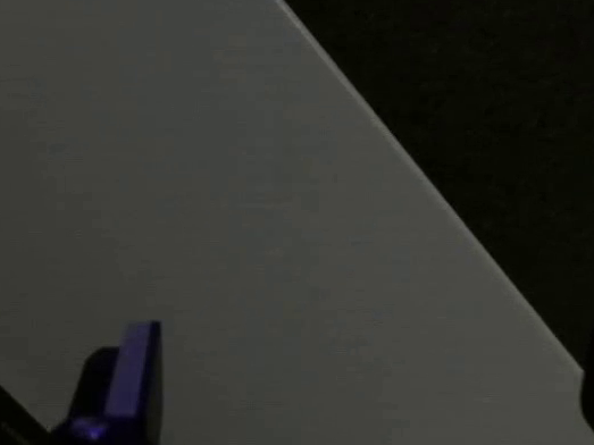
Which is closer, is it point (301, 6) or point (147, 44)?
point (147, 44)

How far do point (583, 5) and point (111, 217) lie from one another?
1.185 meters

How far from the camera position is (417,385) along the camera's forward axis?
1.610ft

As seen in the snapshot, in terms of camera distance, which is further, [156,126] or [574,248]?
[574,248]

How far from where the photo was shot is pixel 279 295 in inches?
18.38

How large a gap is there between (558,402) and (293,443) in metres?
0.167

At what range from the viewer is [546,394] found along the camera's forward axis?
499 mm

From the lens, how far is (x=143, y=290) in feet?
1.505

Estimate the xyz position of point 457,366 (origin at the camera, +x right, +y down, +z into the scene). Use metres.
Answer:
(0.097, 0.089, 0.489)

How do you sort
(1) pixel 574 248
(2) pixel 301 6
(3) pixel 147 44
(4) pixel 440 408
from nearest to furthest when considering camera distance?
1. (3) pixel 147 44
2. (4) pixel 440 408
3. (2) pixel 301 6
4. (1) pixel 574 248

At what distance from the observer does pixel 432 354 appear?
48.6cm

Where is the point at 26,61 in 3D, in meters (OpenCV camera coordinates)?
(-0.148, -0.088, 0.417)

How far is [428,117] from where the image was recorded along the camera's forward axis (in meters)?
1.439

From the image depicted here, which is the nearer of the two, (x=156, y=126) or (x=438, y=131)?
(x=156, y=126)

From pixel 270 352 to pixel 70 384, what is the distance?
12.7 cm

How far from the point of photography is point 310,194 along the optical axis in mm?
451

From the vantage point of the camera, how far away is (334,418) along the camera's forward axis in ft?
1.619

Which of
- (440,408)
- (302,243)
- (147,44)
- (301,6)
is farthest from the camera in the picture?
(301,6)

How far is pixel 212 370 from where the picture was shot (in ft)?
1.566

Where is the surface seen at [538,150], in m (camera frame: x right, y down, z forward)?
(0.433, -0.129, 1.470)

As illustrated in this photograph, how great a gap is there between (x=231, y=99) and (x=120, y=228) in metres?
0.099

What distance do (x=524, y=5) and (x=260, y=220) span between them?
1.090 metres

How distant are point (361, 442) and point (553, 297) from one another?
3.785 ft
